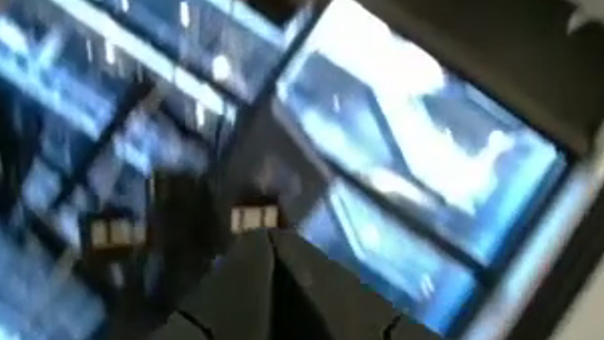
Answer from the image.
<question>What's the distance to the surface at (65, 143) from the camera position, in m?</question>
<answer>3.15</answer>
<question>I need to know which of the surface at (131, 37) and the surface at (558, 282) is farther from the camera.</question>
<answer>surface at (131, 37)</answer>
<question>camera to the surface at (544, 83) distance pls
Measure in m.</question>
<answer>3.53</answer>
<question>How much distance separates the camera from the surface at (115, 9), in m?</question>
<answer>3.22</answer>
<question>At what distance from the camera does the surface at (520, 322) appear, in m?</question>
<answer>0.75</answer>
